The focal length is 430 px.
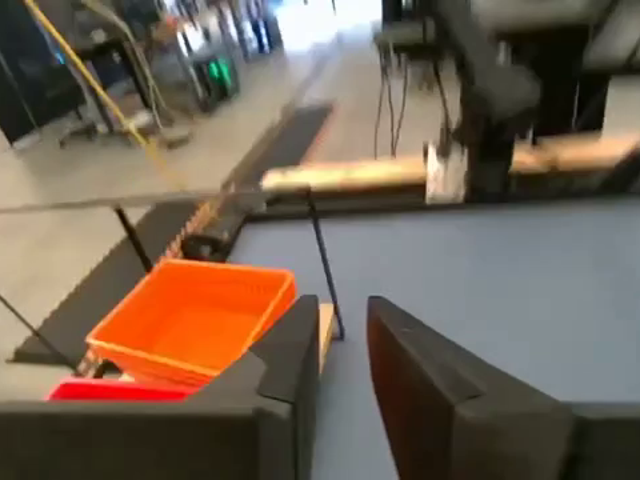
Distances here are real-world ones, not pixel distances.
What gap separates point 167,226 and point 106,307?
66.4 centimetres

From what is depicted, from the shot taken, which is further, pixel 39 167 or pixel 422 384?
pixel 39 167

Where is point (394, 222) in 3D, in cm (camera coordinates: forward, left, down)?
(60.9, -10.2, -2.5)

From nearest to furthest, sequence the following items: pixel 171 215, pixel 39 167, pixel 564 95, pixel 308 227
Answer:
1. pixel 308 227
2. pixel 564 95
3. pixel 171 215
4. pixel 39 167

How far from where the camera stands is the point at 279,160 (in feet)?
9.443

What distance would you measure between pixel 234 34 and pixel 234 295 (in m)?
4.987

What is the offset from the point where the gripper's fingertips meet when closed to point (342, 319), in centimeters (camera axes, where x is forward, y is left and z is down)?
(36.6, -1.9, 6.7)

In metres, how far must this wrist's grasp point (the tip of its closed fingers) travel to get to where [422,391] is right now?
0.043

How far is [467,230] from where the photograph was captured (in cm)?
55.8

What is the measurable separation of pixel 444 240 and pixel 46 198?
357.6 cm

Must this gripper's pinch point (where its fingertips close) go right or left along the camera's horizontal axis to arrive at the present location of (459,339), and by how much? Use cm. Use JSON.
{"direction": "right", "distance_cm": 12.9}

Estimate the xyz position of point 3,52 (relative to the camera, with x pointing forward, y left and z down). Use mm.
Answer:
(3967, 3043, -1800)

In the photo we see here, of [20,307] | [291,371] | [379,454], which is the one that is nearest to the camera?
[291,371]

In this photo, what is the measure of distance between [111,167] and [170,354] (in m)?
3.599

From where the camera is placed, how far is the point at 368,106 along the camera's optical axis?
3384mm

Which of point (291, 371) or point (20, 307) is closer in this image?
point (291, 371)

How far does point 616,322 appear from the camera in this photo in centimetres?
40.1

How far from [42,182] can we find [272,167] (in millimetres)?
2245

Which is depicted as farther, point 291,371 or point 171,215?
point 171,215

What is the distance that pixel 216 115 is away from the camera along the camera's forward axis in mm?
4069

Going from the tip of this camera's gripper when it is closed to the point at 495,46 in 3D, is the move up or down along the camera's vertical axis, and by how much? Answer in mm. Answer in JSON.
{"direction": "up", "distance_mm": 251}

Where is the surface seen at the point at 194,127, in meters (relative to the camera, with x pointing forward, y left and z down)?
(3.918, 1.162, -1.035)

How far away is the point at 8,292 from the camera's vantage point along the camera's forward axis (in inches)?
88.41

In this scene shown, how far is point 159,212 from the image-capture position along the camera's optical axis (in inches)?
104.29

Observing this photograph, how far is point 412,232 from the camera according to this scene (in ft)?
1.897

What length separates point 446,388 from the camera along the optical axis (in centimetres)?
6.2

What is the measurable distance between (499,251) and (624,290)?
125 mm
